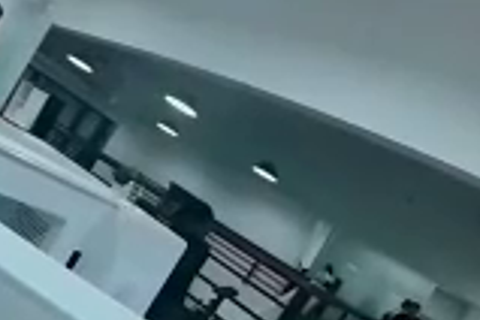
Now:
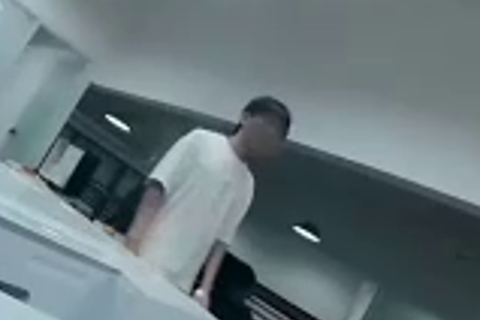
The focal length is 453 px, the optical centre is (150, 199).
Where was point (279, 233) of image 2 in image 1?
[237, 173]
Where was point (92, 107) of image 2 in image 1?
[54, 48]
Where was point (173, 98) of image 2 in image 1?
[136, 41]
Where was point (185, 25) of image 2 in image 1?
out of view
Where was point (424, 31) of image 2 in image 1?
out of view
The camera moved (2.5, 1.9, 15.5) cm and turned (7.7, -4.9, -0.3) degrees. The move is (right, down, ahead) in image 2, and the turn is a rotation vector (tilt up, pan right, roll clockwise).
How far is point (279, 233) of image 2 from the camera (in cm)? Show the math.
Same point in image 1: (237, 173)
Lens distortion: small
With the camera's turn undone = (237, 173) rotated by (-7.7, 4.9, 0.3) degrees = (278, 235)
Shift in y = 235 − 233 = 2 px, too small to triangulate
Estimated depth ≈ 508.6 cm
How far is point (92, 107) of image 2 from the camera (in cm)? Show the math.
Same point in image 1: (54, 48)
Lens distortion: too large to triangulate
Estimated depth ≈ 543.1 cm
